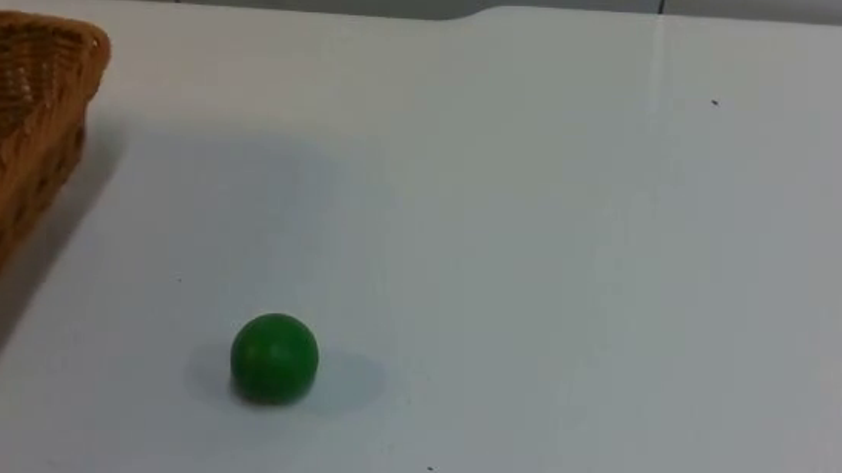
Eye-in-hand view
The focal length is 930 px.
Q: Estimate the distance that separates the basket at (x=39, y=66) and the smooth green ball at (x=274, y=350). In metres, please.
A: 0.261 m.
Q: What does the smooth green ball measure across? In metres, please.
A: 0.042 m.
Q: How far away from the viewer does the basket sit? In metres, please.
A: 0.566 m.
